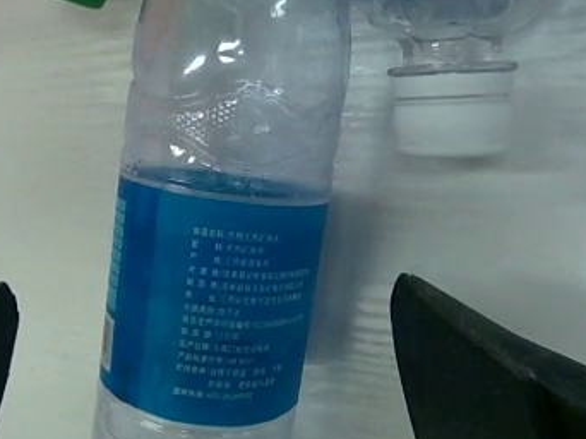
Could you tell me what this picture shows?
A clear plastic bottle with a blue label lies on a pale surface near part of another clear bottle, with black gripper fingers at the edges.
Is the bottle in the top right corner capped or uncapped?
Capped
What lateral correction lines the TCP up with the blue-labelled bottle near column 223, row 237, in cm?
Maybe 0.5 centimeters to the right.
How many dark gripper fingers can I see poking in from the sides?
Two
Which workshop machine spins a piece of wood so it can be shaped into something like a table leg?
A lathe
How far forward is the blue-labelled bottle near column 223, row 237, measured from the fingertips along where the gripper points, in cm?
Approximately 2.7 centimeters.
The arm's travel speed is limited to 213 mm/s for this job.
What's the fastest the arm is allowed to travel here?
213 mm/s
